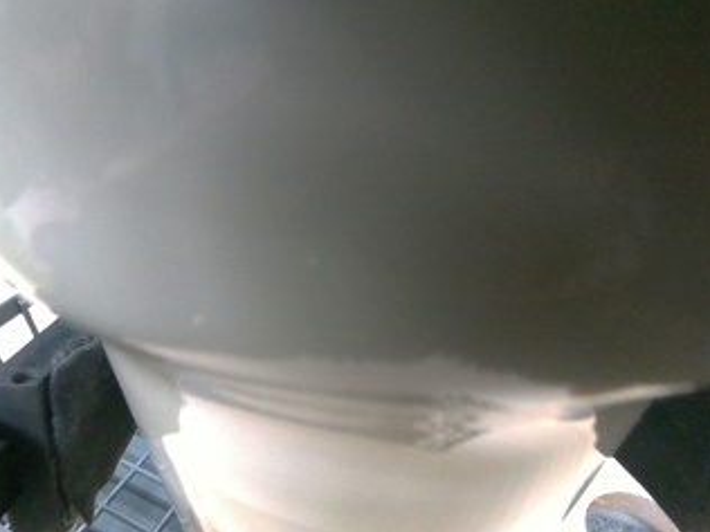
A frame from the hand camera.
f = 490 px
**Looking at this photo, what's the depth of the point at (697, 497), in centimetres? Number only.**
7.3

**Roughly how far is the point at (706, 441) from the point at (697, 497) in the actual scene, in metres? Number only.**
0.009

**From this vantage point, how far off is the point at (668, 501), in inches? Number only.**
3.1

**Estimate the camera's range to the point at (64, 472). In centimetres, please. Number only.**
6.7

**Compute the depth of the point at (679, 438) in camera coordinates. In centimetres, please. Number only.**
7.4

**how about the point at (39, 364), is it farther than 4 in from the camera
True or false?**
False.

